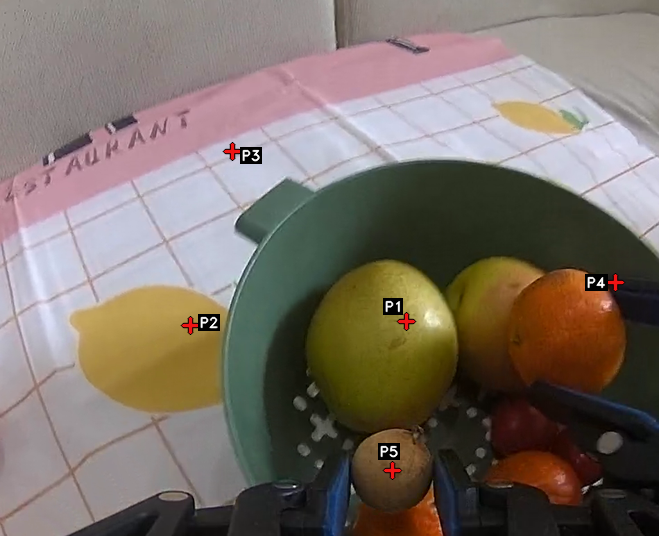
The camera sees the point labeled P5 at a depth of 5 in.
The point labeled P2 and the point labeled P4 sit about 8 in from each other.
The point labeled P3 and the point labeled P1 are 8 in apart.
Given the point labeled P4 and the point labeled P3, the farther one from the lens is the point labeled P3.
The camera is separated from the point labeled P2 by 10 in.
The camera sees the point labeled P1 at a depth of 8 in.
